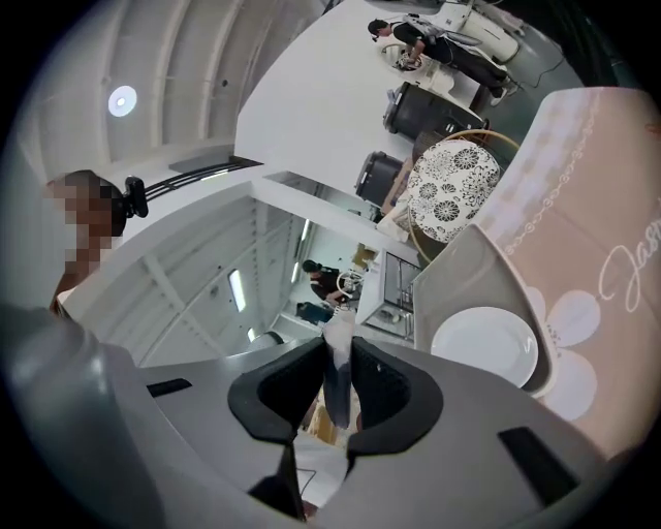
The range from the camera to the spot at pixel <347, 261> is 5868mm.
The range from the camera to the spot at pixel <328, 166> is 2237mm.
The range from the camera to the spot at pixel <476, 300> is 198mm.
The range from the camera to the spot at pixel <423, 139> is 1079mm.
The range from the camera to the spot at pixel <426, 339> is 271mm.
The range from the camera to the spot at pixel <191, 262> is 1531mm.
